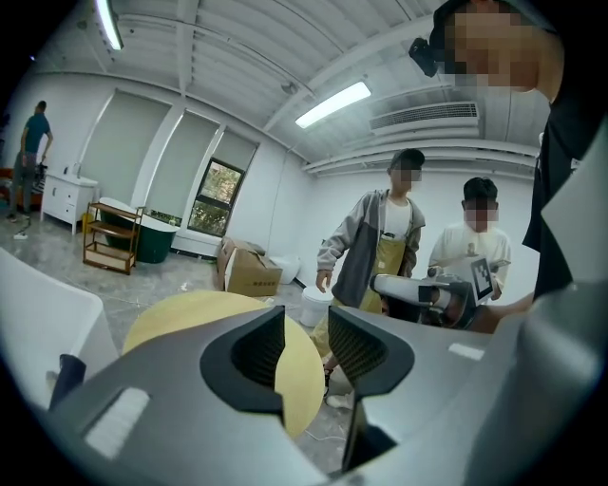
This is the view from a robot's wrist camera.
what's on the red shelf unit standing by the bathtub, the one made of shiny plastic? the shelf unit by the tub is actually brown and looks like wood, not red plastic.
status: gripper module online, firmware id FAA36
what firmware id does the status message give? FAA36
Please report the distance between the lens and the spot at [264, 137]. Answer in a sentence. The estimated depth of the spot at [264, 137] from the camera is 2.60 metres.
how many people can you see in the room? there are four people in view.
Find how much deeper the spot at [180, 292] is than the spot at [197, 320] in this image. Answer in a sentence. Behind the spot at [197, 320], at a greater camera distance, sits the spot at [180, 292], by 0.91 metres.
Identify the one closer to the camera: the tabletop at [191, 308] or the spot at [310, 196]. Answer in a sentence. Looking at the tabletop at [191, 308] and the spot at [310, 196], the camera sits closer to the tabletop at [191, 308].
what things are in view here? people, cardboard box, wooden shelf, white cabinet, window, blinds, white bucket, ceiling lights, gripper jaws
